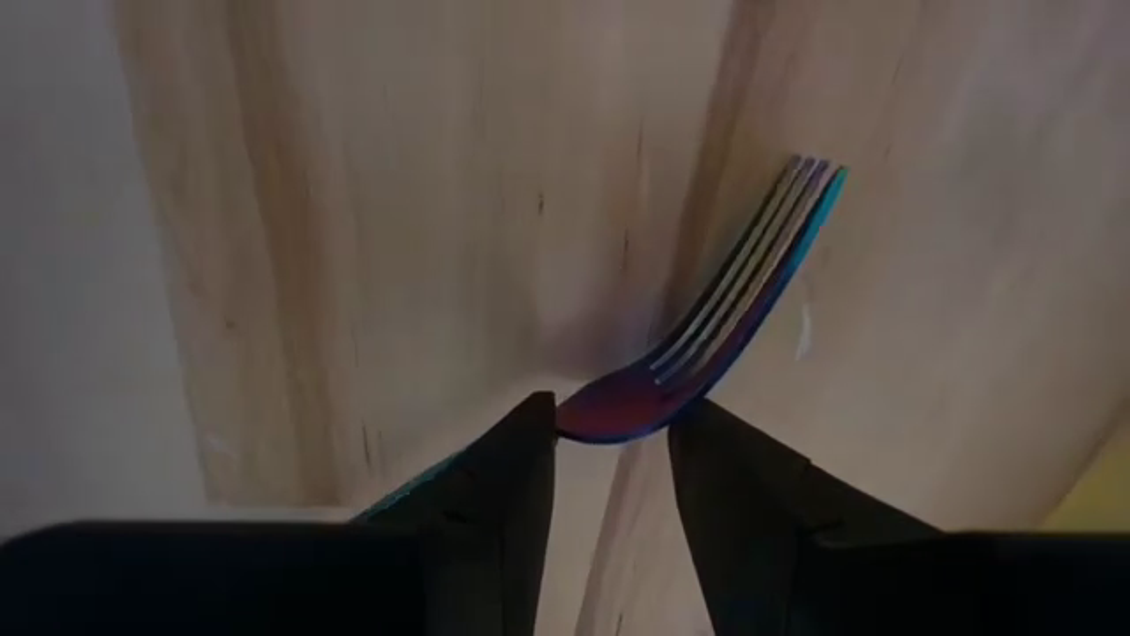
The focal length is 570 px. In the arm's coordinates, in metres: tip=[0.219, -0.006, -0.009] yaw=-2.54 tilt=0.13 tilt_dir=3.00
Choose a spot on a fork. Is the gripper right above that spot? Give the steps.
Fork: at (625, 405)
Where the gripper would land: (621, 422)
Offset right in the image ≈ 0.000 m
Offset up in the image ≈ 0.006 m
Image right, in the arm's axes = (cos(yaw), sin(yaw)) = (cos(-2.54), sin(-2.54)) = (-0.824, -0.566)
Image up, in the arm's axes = (-sin(yaw), cos(yaw)) = (0.566, -0.824)
Move = offset right × image right + offset up × image up = 0.000 × (-0.824, -0.566) + 0.006 × (0.566, -0.824) = (0.003, -0.005) m
Goal = tip + move = (0.219, -0.006) + (0.003, -0.005) = (0.222, -0.011) m
Distance to move = √(0.003² + (-0.005)²) = 0.006 m
Lined up (within 0.02 m)? 0.006 < 0.02, so yes
